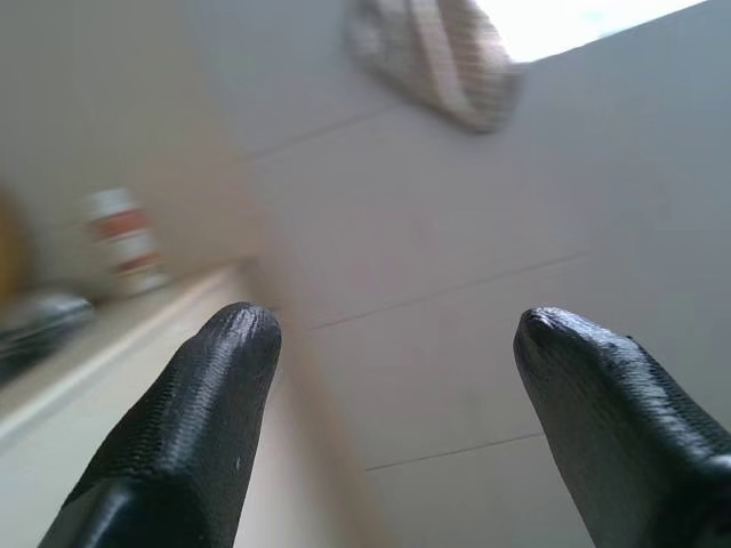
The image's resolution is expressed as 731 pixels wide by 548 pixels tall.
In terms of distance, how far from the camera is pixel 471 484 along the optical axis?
0.775m

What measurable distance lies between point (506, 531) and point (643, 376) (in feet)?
2.832

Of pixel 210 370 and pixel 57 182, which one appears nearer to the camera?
pixel 210 370

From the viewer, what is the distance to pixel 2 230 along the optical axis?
72.4cm

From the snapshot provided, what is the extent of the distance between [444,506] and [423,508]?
37mm

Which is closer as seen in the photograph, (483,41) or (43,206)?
(483,41)

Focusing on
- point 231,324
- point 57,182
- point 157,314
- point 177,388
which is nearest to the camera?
point 177,388

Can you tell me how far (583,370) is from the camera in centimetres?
7.4

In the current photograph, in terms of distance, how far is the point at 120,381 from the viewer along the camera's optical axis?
338 millimetres

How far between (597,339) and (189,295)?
448 millimetres

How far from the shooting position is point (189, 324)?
441 mm

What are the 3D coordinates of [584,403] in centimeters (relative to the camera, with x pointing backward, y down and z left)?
(-7.3, 2.0, -3.4)

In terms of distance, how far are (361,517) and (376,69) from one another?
0.706 m

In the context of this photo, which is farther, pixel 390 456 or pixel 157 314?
pixel 390 456

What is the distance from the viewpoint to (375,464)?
0.784m

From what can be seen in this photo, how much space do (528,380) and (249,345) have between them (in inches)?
2.24

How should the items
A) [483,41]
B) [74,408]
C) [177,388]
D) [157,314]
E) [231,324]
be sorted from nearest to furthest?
[177,388] → [231,324] → [74,408] → [157,314] → [483,41]

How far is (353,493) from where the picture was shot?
0.791 m

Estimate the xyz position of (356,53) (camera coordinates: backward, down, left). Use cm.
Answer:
(-54.5, -25.9, 1.5)

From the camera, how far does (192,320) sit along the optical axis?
45.0 cm

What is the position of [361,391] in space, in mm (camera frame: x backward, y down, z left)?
(-754, 190, 13)

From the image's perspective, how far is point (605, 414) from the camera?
6.7 centimetres

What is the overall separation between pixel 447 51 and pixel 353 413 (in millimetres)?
550
